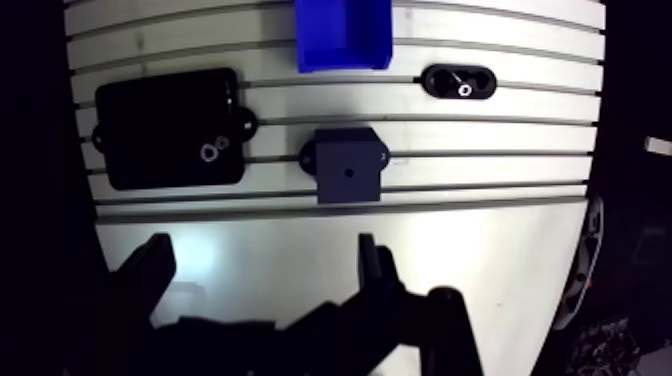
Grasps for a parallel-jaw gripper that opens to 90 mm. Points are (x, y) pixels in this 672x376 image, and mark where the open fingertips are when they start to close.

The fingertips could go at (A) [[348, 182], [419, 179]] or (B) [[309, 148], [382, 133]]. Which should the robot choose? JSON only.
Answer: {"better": "B", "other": "finger_hits_object"}

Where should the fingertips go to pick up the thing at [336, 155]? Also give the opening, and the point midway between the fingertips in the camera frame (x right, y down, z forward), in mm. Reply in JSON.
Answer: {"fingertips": [[309, 165], [383, 162]], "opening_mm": 90, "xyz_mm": [17, -42, 465]}

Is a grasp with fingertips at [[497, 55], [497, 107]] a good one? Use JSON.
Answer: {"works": false, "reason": "slips"}

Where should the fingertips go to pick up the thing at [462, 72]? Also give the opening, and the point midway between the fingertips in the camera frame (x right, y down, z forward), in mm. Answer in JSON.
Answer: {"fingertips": [[467, 108], [469, 62]], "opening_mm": 59, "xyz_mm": [173, -143, 450]}

